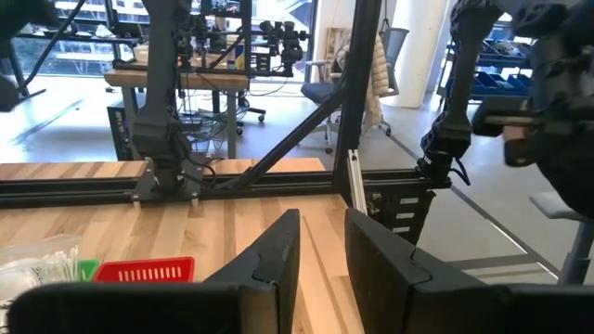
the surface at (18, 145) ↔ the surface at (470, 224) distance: 144.5 inches
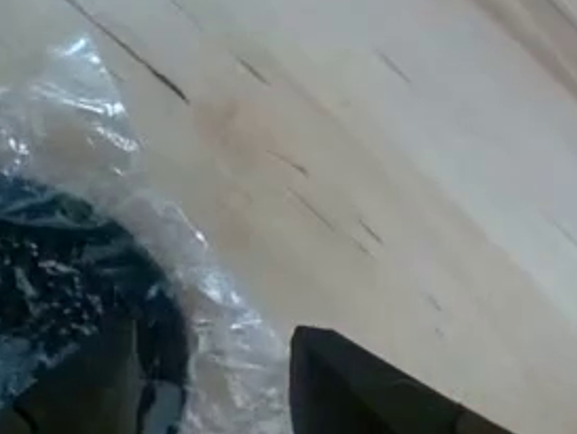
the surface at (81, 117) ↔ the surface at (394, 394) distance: 2.8 inches
